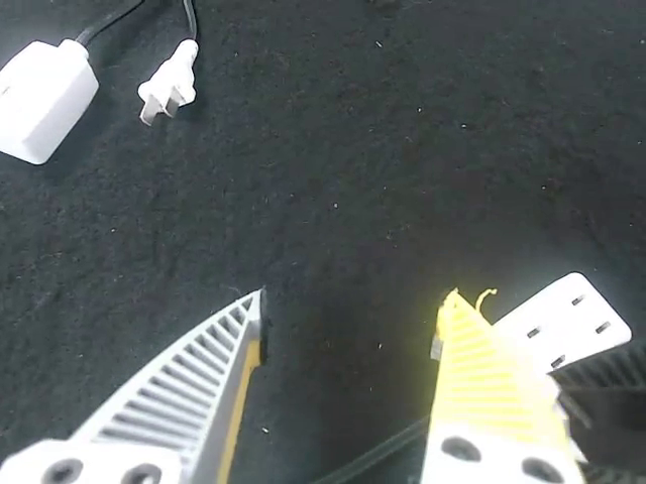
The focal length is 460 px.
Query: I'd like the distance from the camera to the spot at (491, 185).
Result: 21.0 cm
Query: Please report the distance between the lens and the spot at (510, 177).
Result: 21.2 cm
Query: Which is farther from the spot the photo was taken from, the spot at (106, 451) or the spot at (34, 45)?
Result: the spot at (34, 45)
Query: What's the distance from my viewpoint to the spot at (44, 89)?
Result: 18.7 cm
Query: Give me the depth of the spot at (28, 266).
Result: 17.9 cm
